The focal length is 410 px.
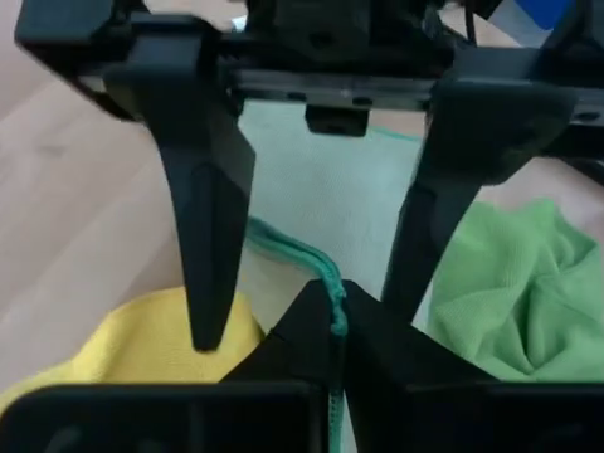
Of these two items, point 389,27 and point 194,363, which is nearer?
point 389,27

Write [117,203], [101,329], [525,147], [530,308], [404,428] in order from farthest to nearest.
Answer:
[530,308] → [117,203] → [101,329] → [525,147] → [404,428]

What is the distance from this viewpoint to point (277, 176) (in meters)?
0.305

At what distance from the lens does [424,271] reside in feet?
0.350

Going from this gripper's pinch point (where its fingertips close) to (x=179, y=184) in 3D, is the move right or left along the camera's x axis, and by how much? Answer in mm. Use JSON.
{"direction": "left", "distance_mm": 43}

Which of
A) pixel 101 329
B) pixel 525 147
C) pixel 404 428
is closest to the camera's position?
pixel 404 428

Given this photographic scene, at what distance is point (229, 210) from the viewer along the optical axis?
0.414 ft

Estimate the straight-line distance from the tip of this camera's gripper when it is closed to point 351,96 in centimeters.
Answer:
6.1

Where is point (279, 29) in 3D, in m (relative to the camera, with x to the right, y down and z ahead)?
(-0.006, -0.052, 0.107)

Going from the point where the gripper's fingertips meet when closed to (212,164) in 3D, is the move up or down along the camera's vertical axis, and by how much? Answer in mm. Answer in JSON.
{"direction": "up", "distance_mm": 37}

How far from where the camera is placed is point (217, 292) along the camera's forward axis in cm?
11.8

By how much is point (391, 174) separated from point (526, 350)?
0.175 m

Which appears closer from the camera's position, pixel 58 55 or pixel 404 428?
pixel 404 428

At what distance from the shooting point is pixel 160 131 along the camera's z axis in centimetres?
11.1

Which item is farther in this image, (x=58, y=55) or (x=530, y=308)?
(x=530, y=308)

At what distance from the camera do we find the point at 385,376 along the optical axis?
64 mm

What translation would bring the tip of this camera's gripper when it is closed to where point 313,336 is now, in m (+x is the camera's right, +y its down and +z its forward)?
(-0.006, 0.000, -0.037)

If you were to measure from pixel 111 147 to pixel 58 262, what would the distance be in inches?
3.64

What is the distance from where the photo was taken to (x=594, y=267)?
14.14 inches

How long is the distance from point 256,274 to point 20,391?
0.478ft

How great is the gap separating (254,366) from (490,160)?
0.078 metres

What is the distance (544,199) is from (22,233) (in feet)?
1.430

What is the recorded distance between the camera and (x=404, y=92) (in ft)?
0.388

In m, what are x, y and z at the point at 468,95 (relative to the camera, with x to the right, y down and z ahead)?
(0.036, -0.029, 0.089)

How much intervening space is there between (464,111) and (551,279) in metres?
0.291

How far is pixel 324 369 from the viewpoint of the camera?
0.206 feet

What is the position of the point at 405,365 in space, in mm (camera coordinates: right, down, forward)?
(16, 22, 63)
